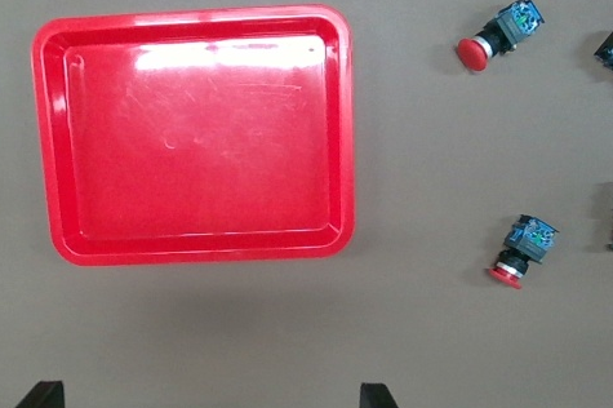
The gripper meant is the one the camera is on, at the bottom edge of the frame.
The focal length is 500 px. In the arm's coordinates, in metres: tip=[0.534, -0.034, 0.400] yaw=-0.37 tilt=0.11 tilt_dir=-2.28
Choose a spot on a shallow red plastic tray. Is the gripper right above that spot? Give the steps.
Shallow red plastic tray: at (196, 128)
Where the gripper would land: (249, 192)
Gap right in the image: about -0.056 m
Gap up in the image: about 0.072 m
Image right, in the arm's axes = (cos(yaw), sin(yaw)) = (cos(-0.37), sin(-0.37)) = (0.932, -0.362)
Image up, in the arm's axes = (-sin(yaw), cos(yaw)) = (0.362, 0.932)
Move = gap right * image right + gap up * image up = -0.056 * (0.932, -0.362) + 0.072 * (0.362, 0.932) = (-0.026, 0.087) m
Target = tip + move = (0.534, -0.034) + (-0.026, 0.087) = (0.508, 0.053) m
Distance to move = sqrt((-0.026)^2 + 0.087^2) = 0.091 m
Lined up (within 0.02 m)? 0.091 >= 0.02, so no
